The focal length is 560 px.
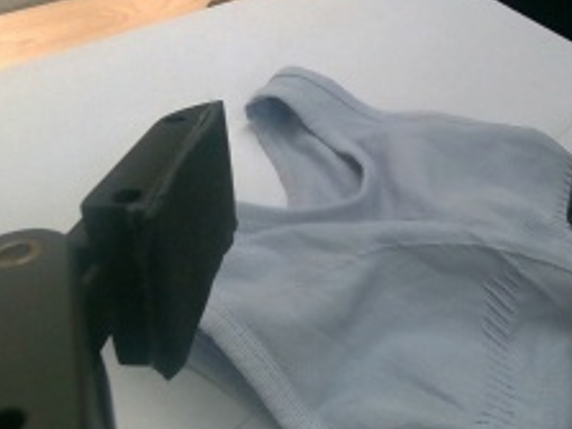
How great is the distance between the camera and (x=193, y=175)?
95 millimetres

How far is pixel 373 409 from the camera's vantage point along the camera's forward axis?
0.831 ft

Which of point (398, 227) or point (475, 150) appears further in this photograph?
point (475, 150)

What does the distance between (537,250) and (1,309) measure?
0.979 feet

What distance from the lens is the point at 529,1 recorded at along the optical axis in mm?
1182

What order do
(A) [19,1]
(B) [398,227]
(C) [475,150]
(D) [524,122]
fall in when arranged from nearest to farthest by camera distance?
(B) [398,227]
(C) [475,150]
(D) [524,122]
(A) [19,1]

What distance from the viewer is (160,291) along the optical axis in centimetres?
8.5

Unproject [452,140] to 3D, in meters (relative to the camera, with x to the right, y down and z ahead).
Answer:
(0.117, -0.052, 0.378)

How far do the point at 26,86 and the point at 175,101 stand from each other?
0.10 metres

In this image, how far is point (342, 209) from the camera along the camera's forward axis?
1.092 feet

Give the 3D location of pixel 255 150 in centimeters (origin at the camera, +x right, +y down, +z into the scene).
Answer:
(-2.0, -4.4, 38.4)

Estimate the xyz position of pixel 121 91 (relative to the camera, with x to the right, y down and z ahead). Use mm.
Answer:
(-114, -87, 411)

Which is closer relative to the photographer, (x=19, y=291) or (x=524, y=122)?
(x=19, y=291)

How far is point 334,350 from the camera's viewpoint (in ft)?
0.90

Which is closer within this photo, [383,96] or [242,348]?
[242,348]

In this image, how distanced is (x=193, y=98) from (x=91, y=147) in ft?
0.27

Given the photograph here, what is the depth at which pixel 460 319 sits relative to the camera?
0.29 meters

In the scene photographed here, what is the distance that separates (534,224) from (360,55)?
226mm

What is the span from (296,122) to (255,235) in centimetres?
11.1

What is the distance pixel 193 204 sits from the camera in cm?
9.5

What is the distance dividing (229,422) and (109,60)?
0.29 meters

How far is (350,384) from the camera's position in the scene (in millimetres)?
266

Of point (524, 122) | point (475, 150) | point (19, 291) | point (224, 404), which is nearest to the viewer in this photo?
point (19, 291)
